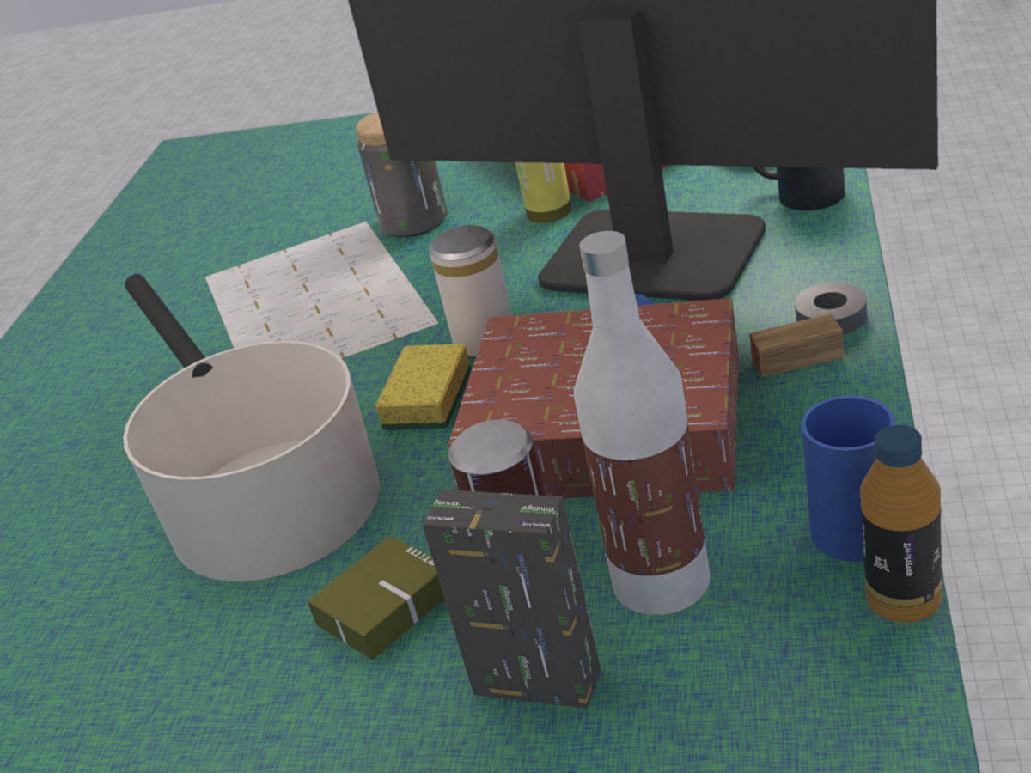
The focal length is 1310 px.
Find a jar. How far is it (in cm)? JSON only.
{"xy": [399, 185], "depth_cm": 154.2}
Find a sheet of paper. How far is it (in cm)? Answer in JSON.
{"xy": [321, 295], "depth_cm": 150.6}
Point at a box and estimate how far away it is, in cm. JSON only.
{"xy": [378, 597], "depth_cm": 102.2}
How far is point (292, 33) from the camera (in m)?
5.351
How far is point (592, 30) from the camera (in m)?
1.271
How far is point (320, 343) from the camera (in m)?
1.416
